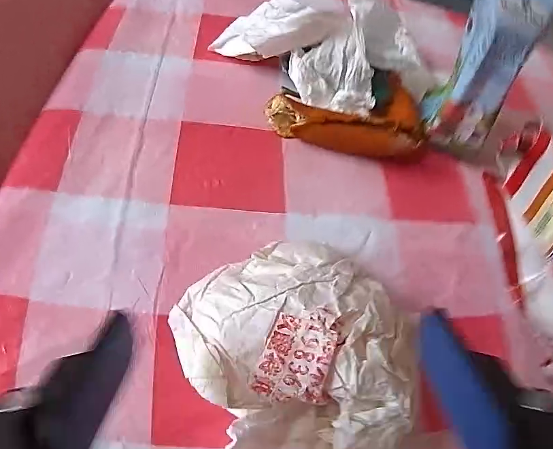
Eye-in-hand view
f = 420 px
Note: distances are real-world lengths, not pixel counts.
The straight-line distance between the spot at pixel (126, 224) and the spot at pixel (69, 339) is 6 centimetres.
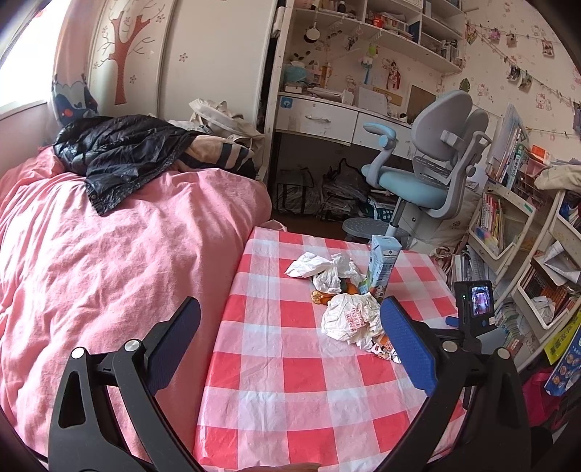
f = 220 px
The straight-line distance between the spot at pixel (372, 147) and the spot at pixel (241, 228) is 95 centimetres.
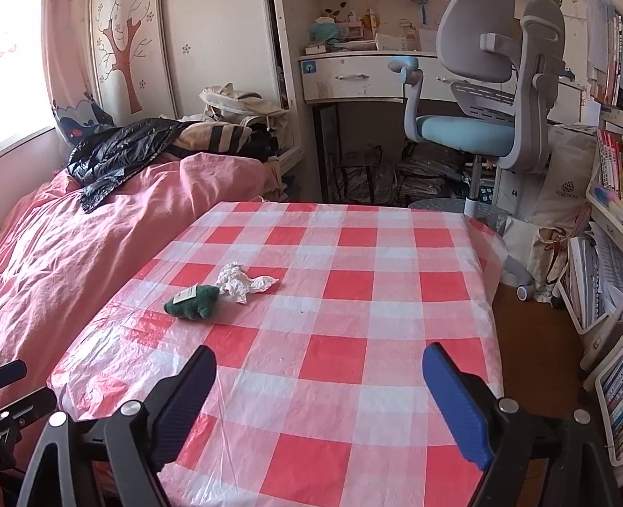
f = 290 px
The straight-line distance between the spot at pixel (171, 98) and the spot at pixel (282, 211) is 117 centimetres.
